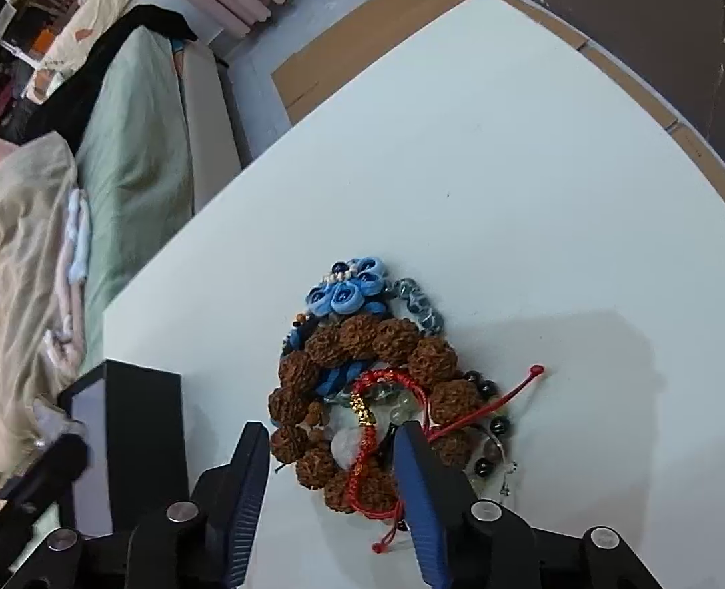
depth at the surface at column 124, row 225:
0.49 m.
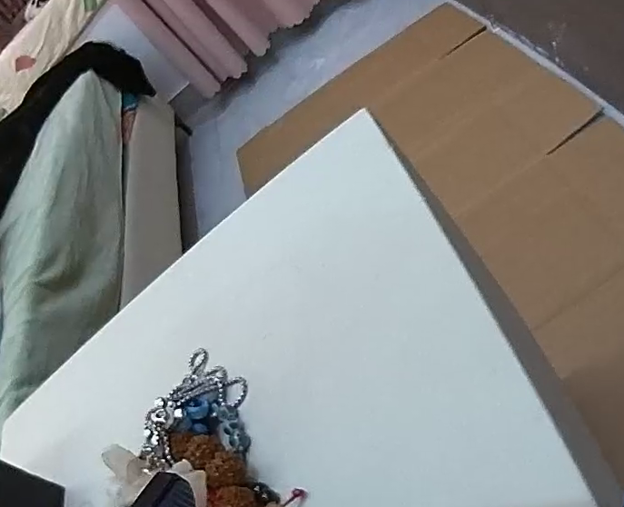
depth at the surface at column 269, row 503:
0.23 m.
